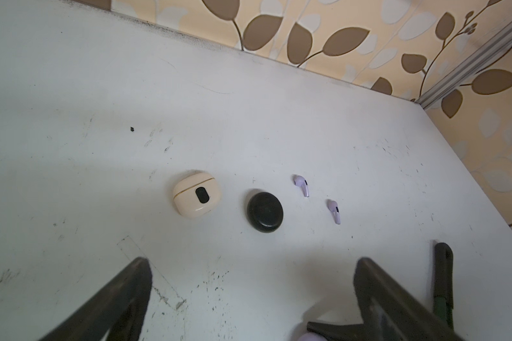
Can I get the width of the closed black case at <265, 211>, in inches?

1.9 in

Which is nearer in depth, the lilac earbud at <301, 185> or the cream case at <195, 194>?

The cream case

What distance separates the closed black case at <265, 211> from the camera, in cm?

27.5 cm

